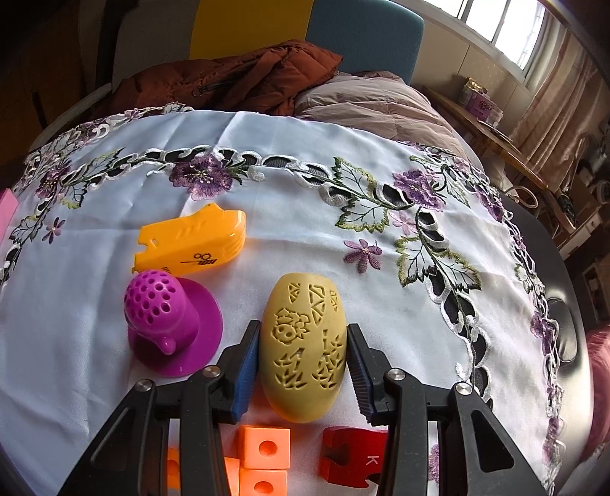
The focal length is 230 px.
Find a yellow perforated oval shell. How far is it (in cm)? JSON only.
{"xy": [303, 351], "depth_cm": 9.6}
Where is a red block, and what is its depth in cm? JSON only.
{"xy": [352, 454], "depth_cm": 8.2}
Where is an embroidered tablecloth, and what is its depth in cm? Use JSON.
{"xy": [305, 152], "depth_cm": 21.3}
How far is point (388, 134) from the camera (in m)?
0.331
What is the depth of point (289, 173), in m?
0.190
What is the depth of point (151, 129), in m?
0.205
